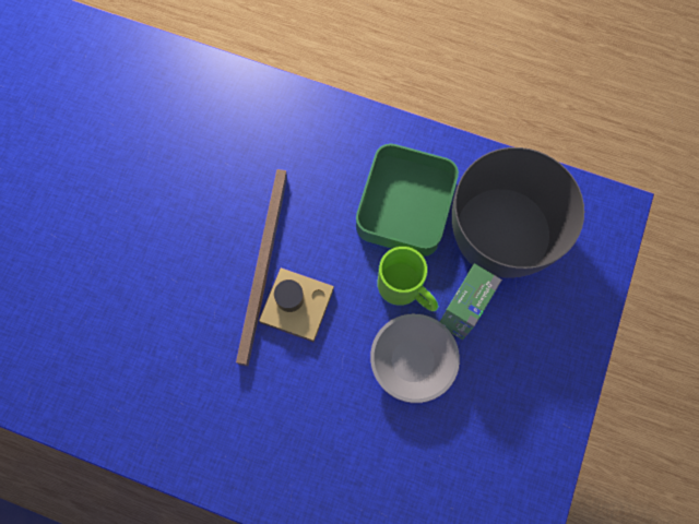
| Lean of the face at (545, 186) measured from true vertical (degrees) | 11 |
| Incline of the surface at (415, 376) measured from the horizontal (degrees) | 2 |
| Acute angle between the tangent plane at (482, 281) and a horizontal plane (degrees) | 0 |
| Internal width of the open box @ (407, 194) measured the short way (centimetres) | 12.3 |
